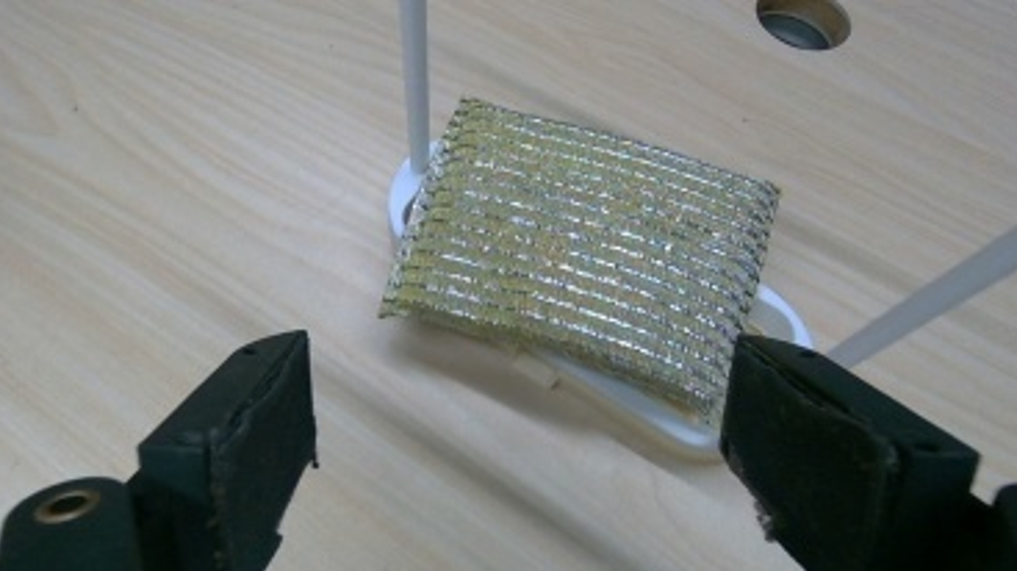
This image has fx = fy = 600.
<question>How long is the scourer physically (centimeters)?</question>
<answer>12.3cm</answer>
